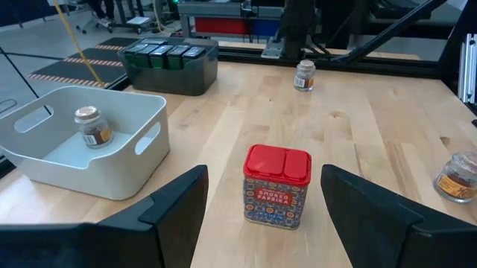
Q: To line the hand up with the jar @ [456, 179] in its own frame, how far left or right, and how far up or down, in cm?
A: 24.6cm right, 9.0cm down
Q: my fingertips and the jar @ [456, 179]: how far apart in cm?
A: 30.4cm
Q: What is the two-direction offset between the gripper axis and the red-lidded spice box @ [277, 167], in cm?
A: 2.5cm right, 5.3cm down
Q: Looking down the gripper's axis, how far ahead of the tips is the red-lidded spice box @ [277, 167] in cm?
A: 11.4cm
